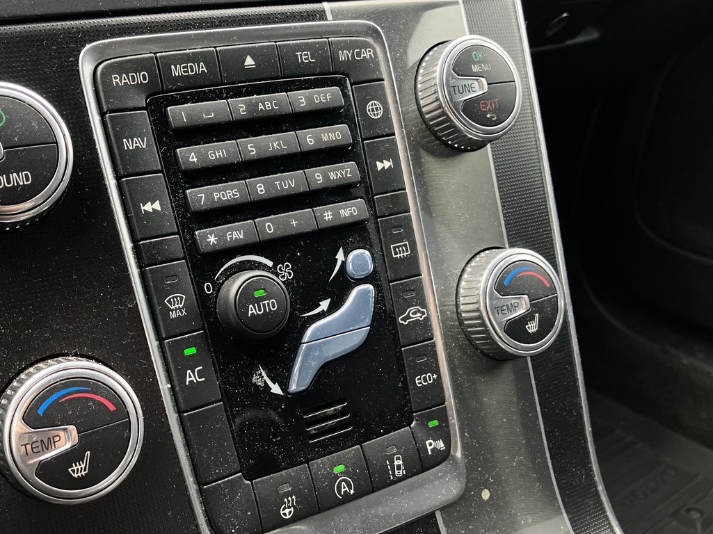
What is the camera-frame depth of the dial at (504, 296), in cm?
30.4
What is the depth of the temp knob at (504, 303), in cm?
30.4
